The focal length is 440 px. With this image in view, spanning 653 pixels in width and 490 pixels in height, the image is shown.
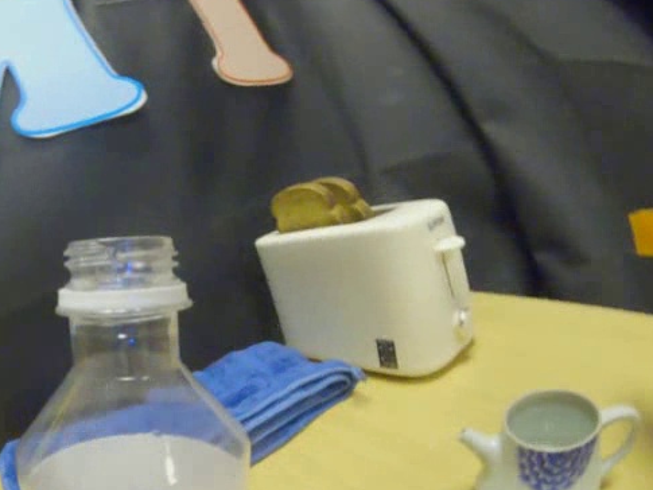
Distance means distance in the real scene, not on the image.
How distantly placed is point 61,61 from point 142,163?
0.170 m

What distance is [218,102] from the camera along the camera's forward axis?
1.589 ft

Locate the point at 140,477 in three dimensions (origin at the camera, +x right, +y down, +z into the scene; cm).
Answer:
(-3.5, 5.5, 7.1)

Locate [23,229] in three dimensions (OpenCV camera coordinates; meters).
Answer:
(-0.282, -0.031, 0.339)

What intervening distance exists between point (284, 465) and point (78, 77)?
18.55 inches

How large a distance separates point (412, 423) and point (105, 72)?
485 mm

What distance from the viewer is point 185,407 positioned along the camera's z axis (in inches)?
3.47

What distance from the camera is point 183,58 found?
18.31 inches

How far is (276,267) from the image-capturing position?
1.371 feet

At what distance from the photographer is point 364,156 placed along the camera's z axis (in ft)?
1.980

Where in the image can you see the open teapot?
(539, 470)

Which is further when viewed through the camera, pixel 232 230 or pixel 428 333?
pixel 232 230

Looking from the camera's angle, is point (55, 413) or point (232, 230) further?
point (232, 230)

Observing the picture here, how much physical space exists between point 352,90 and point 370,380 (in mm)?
449

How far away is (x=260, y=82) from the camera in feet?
1.709

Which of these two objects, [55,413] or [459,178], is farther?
[459,178]

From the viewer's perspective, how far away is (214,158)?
0.471m

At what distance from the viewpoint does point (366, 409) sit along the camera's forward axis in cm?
33.5
